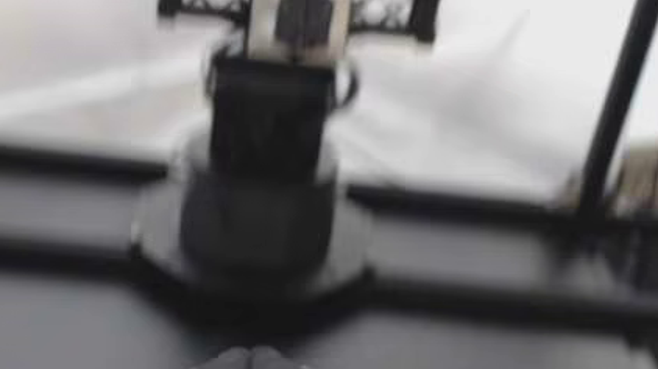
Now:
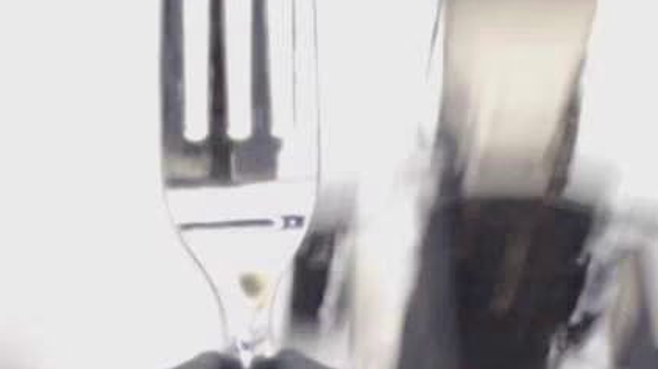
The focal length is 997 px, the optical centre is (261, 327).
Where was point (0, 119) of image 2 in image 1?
out of view
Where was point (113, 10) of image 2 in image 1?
out of view
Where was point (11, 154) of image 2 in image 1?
out of view
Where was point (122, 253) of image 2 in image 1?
out of view
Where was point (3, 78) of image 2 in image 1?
out of view
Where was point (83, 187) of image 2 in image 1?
out of view
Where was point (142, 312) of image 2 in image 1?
out of view
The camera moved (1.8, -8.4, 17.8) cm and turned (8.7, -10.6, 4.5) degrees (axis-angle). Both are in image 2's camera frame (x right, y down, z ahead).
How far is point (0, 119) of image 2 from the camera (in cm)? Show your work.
Same point in image 1: out of view, so can't triangulate
Depth ≈ 77.0 cm
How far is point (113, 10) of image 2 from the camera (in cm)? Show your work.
Same point in image 1: out of view, so can't triangulate
Depth ≈ 73.9 cm
